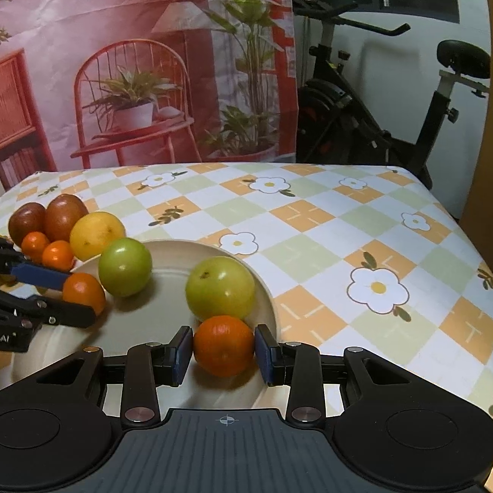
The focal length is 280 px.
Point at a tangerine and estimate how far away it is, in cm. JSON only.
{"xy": [222, 343], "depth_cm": 13.4}
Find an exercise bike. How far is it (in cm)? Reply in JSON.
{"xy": [338, 131], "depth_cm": 108.5}
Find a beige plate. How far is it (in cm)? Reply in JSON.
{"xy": [151, 315], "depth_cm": 21.4}
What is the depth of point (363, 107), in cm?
92.8
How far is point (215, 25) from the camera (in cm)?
76.5
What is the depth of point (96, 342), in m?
0.199
